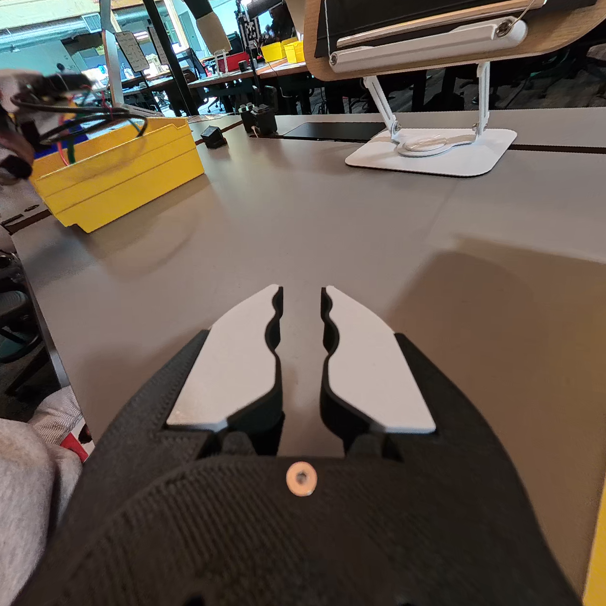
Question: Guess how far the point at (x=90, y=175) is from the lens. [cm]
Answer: Around 43.0cm.

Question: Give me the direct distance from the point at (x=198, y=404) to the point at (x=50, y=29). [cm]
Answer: Estimated: 750.8cm.

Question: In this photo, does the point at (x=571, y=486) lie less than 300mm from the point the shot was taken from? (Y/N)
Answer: Y.

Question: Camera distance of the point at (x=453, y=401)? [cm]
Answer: It's about 7.1cm away.

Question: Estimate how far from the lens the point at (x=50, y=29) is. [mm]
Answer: 4263mm.

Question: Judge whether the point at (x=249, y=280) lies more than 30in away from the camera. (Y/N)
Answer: N.

